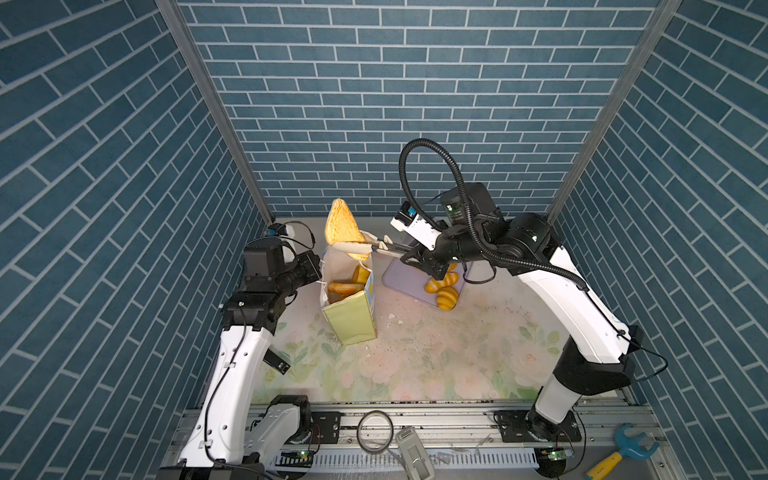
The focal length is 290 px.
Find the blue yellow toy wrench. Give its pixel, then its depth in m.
(633, 447), 0.705 m
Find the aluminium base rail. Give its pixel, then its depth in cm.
(453, 437), 73.9 cm
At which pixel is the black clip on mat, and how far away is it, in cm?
(271, 358), 84.1 cm
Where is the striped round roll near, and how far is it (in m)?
(447, 297), 0.951 m
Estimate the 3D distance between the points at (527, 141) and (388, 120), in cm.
48.0
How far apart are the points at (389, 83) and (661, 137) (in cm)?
73.6
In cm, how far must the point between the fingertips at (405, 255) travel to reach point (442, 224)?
10.9
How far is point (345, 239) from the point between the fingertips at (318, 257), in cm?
13.4
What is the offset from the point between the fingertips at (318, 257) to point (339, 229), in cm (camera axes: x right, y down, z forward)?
7.5, -6.5, -10.3
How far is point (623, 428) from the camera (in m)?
0.752
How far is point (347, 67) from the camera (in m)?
0.838
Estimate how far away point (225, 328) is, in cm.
46.2
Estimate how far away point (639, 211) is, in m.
0.813
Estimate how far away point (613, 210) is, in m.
0.919
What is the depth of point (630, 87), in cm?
85.2
